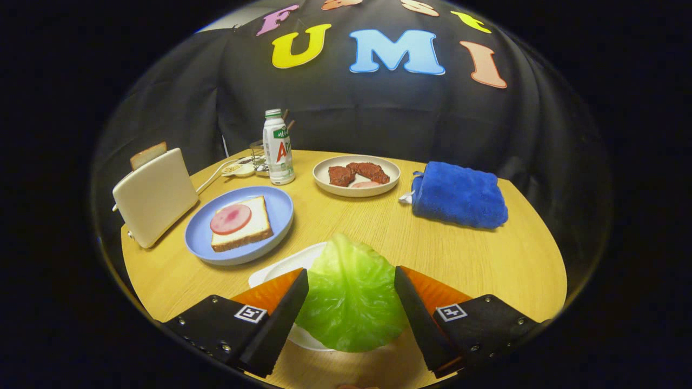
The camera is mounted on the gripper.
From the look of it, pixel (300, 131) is 704 mm from the camera.
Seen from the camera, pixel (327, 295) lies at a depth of 131 mm.
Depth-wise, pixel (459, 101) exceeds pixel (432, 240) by 207 mm.
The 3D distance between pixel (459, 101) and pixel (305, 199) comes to 649 mm.
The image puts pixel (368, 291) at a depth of 132 mm.
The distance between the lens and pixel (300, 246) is 250 mm.
